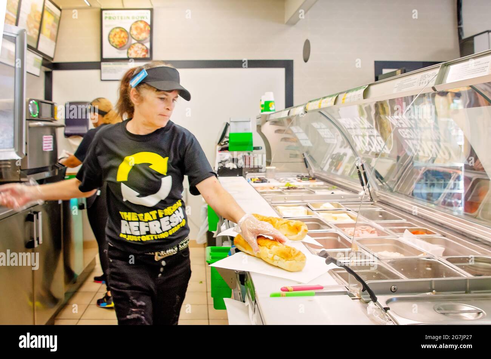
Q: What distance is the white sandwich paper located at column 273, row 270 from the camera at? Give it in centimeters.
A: Roughly 148.9 centimeters
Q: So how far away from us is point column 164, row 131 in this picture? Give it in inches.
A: Roughly 60.8 inches
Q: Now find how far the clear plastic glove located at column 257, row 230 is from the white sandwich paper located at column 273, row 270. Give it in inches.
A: Roughly 7.0 inches
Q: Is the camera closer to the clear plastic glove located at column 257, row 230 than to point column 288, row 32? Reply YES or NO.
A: YES
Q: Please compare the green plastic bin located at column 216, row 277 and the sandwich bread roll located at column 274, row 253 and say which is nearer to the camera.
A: The sandwich bread roll
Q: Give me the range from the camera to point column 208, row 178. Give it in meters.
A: Roughly 1.615 meters
